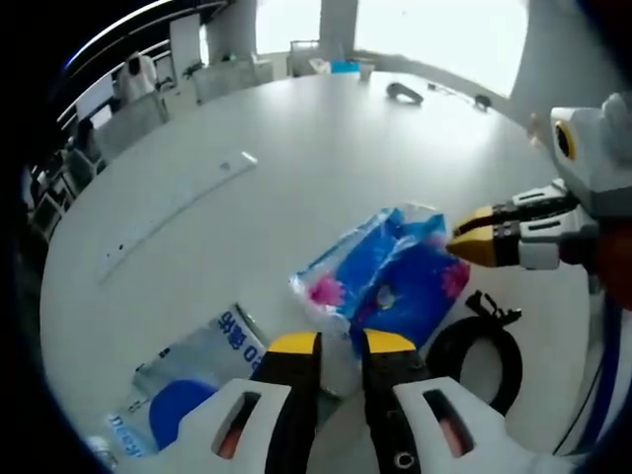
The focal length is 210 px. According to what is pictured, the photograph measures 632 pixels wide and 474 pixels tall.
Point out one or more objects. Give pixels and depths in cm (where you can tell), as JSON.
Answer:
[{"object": "long white strip", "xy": [173, 209], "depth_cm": 21.2}, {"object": "white round table", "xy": [326, 158], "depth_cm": 27.8}, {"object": "coiled black cable", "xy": [486, 356]}]

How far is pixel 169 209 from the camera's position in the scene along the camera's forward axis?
0.212 m

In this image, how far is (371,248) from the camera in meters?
0.182

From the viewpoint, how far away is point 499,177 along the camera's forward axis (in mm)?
300

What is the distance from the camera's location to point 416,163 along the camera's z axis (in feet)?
0.941

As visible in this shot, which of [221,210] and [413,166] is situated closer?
[221,210]

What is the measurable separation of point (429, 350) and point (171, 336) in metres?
0.214

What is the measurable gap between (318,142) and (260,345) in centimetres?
29.5

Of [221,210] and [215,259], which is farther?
[221,210]

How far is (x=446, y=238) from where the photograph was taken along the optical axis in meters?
0.170

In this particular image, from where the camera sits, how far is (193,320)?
0.454 ft

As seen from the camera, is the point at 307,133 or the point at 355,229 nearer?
the point at 355,229

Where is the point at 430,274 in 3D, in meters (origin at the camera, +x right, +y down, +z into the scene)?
(0.077, 0.026, 0.160)

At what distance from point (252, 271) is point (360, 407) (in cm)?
14.0

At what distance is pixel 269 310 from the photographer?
0.152 meters

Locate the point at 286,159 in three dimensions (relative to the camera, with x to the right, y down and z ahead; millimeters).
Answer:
(-70, -117, 275)

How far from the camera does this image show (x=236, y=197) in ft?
0.739

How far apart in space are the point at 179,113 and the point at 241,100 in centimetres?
222.2
